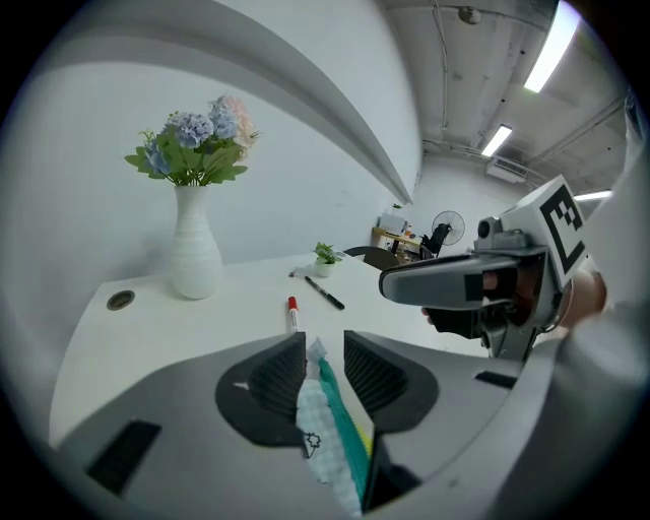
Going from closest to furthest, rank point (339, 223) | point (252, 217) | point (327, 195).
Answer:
1. point (252, 217)
2. point (327, 195)
3. point (339, 223)

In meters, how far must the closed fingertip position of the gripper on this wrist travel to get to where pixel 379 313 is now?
0.237

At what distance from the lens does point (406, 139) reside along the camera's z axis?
4.965ft

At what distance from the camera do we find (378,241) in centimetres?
239.7

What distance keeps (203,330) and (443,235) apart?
187.33 inches

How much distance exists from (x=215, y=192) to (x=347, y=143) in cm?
89.6

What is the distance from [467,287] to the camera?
7.8 centimetres

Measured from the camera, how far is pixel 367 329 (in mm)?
261

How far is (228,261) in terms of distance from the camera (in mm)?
532

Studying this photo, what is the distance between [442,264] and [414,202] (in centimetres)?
511.8

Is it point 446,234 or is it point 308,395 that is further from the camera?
point 446,234

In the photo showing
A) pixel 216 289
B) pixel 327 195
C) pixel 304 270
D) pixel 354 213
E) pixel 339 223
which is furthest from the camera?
pixel 354 213

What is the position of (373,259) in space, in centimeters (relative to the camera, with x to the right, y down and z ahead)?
(40.8, -0.2, 130.1)

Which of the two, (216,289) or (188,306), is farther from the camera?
(216,289)

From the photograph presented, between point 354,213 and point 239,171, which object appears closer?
point 239,171

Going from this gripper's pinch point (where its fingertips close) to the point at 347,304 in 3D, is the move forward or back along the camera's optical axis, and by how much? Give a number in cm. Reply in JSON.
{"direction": "forward", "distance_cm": 21.5}

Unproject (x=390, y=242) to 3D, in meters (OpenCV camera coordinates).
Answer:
(1.246, -0.341, 2.839)

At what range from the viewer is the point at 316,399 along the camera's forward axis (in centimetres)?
11.5

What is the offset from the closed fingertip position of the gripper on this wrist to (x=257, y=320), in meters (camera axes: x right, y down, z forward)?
(-0.123, 0.048, 0.123)

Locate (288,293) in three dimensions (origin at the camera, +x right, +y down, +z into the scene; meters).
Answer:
(-0.082, 0.073, 0.324)

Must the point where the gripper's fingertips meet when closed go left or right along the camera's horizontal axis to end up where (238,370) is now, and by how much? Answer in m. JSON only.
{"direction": "left", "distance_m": 0.048}

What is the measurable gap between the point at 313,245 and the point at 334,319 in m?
0.738

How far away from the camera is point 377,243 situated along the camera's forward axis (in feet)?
7.813

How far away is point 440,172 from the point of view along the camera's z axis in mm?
3468

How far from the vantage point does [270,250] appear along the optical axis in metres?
0.700

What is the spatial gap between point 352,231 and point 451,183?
423.1 cm

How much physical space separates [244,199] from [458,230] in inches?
180.13
